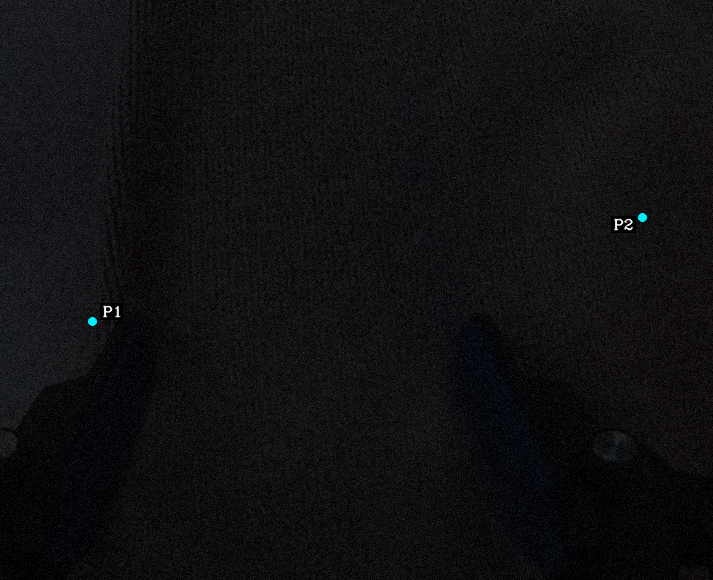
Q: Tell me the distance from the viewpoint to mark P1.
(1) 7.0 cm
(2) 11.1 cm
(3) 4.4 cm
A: 2
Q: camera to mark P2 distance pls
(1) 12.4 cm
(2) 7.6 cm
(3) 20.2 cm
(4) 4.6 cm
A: 1
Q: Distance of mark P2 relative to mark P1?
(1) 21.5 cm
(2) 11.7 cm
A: 2
